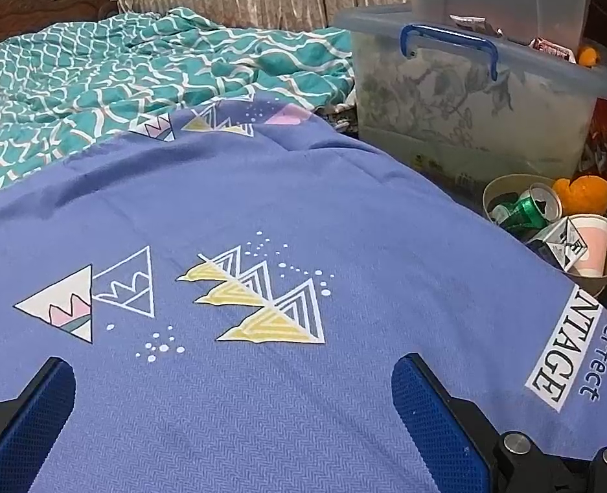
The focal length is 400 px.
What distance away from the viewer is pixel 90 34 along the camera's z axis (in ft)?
5.33

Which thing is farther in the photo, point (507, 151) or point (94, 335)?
point (507, 151)

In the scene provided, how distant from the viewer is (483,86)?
0.50 m

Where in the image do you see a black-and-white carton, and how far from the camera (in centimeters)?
(564, 245), 36.7 centimeters

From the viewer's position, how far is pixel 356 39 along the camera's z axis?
601mm

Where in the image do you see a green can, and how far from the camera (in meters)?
[526,212], 0.429 meters

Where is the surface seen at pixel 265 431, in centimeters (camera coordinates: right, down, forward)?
(-2.0, 11.4, 22.8)

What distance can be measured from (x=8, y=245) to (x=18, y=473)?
0.45m

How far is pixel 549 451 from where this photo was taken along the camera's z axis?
0.20m

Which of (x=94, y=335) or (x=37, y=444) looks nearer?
(x=37, y=444)

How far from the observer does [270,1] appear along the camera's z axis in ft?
4.63

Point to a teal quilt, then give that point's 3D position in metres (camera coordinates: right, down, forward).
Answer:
(117, 91), at (-0.475, -0.415, 0.909)

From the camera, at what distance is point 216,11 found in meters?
1.57

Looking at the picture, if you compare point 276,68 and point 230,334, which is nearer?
point 230,334

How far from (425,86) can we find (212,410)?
544 millimetres

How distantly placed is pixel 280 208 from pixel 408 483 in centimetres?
30.3

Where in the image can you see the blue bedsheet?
(247, 337)

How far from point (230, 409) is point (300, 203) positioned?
25.1 cm

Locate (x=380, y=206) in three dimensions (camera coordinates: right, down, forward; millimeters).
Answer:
(84, -43, 423)

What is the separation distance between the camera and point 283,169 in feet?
1.61

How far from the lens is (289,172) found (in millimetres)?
488
